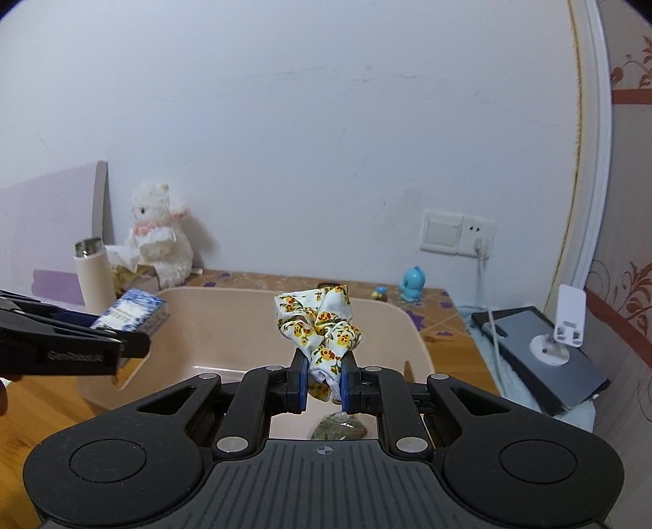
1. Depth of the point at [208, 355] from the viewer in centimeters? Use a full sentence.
In this image, the depth of the point at [208, 355] is roughly 38.2 cm.
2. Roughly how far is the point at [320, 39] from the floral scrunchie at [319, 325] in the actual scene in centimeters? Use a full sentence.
Measured in 3D, the distance from the point at [320, 39] to the floral scrunchie at [319, 325] is 61.7 cm.
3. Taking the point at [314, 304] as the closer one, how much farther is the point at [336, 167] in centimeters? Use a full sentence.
From the camera, the point at [336, 167] is more distant than the point at [314, 304] by 44.4 cm.
